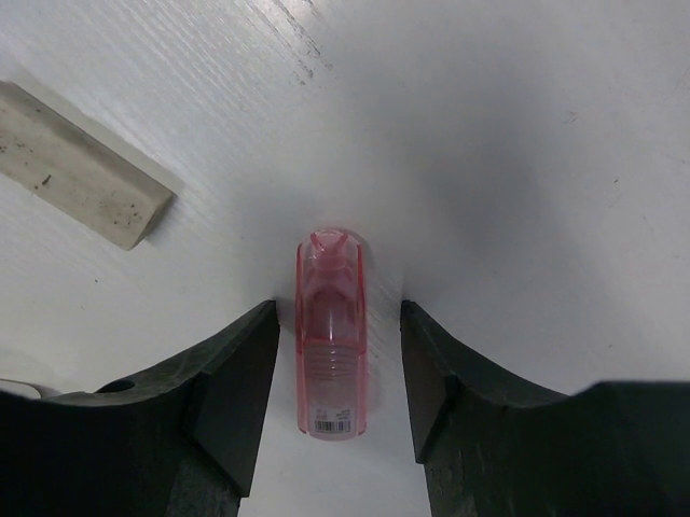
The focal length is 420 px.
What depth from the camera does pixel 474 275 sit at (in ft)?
0.46

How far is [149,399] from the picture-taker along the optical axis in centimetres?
6.2

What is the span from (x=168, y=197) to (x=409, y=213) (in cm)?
7.3

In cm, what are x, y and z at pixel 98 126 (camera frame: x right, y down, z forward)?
(-7.3, -3.7, 12.0)

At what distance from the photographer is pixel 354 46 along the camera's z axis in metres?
0.11

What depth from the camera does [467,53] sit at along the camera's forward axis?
0.11 meters

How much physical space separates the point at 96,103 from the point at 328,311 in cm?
9.0

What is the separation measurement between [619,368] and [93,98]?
0.649ft

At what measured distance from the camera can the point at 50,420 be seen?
4.3 centimetres

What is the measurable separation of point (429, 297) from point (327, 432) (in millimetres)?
63

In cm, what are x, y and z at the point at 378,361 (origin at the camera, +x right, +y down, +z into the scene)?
(0.9, 3.9, 15.8)

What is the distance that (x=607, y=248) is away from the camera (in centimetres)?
13.6

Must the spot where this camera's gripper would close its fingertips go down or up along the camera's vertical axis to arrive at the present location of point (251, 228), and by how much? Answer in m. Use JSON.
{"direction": "up", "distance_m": 0.027}

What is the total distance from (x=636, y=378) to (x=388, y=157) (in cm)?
13.0

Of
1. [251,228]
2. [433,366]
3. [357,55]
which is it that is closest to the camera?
[433,366]

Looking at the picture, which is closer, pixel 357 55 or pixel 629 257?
pixel 357 55

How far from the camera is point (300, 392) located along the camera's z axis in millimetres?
154

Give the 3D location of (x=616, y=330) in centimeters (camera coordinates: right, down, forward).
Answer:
(9.4, 2.7, 15.1)

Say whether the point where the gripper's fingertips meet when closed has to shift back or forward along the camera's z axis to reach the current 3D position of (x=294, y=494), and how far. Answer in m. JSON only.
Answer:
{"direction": "forward", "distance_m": 0.044}

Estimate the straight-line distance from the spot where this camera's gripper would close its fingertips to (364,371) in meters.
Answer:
0.03

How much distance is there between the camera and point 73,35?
0.360ft

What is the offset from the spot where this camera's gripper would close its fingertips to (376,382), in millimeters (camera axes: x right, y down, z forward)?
(14, 30, 13)

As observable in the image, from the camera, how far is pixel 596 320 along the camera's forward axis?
149mm

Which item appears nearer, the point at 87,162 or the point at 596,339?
the point at 87,162

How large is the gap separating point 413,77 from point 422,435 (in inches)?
3.62

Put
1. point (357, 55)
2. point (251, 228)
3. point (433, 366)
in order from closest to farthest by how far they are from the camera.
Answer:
1. point (433, 366)
2. point (357, 55)
3. point (251, 228)

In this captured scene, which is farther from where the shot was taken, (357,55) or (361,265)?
(361,265)
